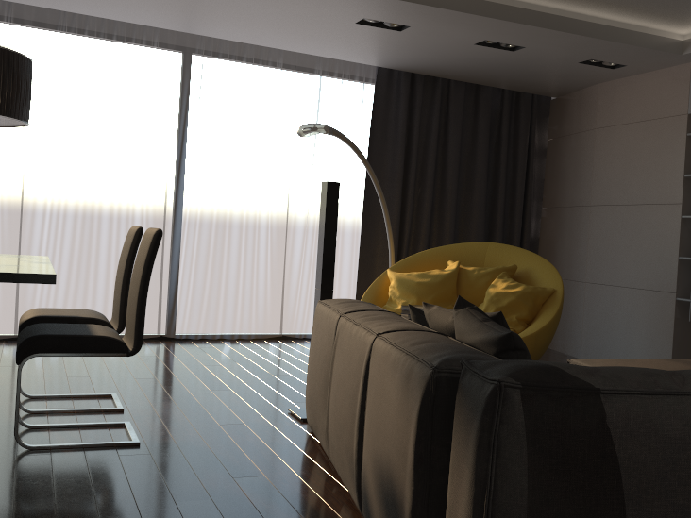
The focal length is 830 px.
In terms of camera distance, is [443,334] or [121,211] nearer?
[443,334]

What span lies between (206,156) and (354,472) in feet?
15.9

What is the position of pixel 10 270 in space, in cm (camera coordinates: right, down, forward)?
(-135, 4, 347)

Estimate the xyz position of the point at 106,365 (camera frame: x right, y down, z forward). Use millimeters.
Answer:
(-1619, 724, 5794)

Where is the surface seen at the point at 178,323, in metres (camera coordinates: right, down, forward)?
(-1.41, 0.55, 7.22)

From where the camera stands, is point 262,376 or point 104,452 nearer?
point 104,452

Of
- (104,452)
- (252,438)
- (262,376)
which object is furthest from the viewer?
(262,376)

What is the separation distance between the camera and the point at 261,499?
3.09 meters

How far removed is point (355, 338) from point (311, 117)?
478 cm

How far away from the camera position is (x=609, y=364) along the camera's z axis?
425 cm

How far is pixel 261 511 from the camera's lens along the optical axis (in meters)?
2.96

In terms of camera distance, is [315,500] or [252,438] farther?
[252,438]

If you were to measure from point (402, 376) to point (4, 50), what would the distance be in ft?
8.18

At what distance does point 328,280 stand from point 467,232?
12.6 ft

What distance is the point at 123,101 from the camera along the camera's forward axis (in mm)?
6948

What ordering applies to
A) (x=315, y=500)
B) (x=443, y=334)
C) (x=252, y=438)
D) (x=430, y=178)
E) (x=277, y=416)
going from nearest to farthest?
(x=443, y=334), (x=315, y=500), (x=252, y=438), (x=277, y=416), (x=430, y=178)

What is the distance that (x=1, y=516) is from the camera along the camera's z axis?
2815 mm

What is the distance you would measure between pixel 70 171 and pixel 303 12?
2400mm

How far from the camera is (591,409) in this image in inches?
74.7

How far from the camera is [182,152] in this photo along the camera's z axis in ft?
23.6

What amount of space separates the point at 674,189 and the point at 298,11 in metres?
3.19

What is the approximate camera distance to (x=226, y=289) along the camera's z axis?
7.41 meters

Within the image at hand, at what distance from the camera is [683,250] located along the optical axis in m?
6.30
